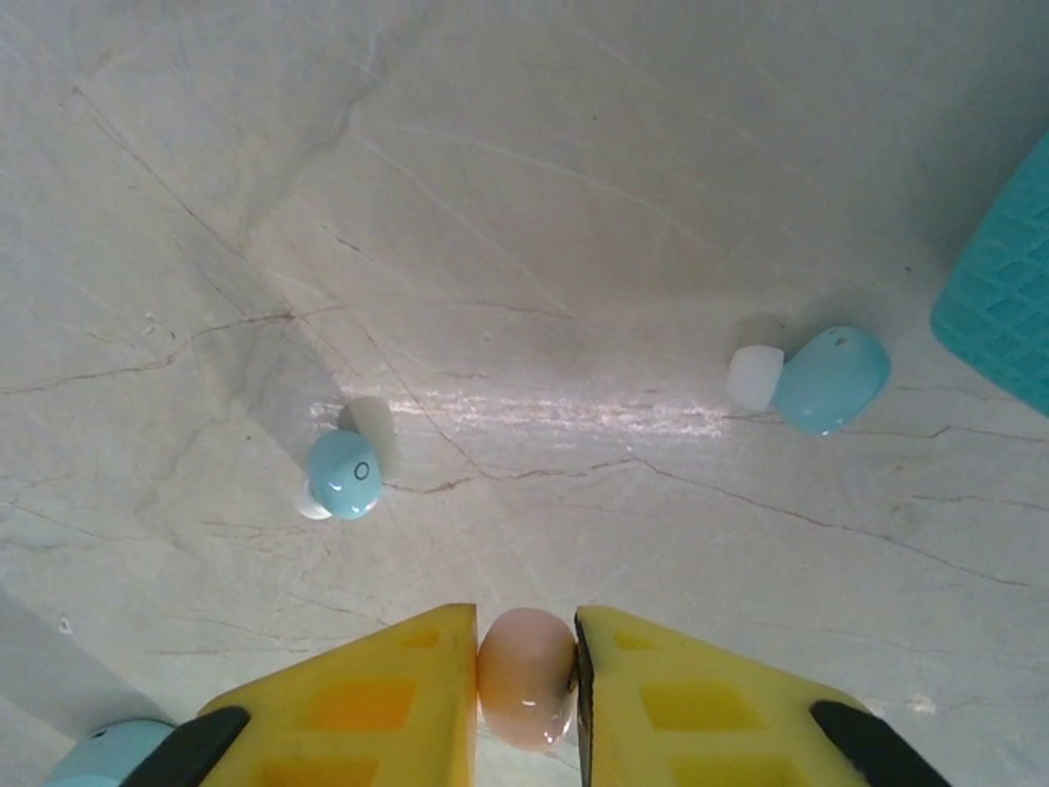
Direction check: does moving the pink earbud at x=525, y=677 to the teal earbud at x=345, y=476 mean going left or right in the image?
Left.
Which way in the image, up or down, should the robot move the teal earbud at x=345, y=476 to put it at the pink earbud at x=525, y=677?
Down.
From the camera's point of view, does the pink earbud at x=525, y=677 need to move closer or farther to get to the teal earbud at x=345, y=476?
Farther.
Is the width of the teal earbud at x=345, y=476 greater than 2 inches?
No.
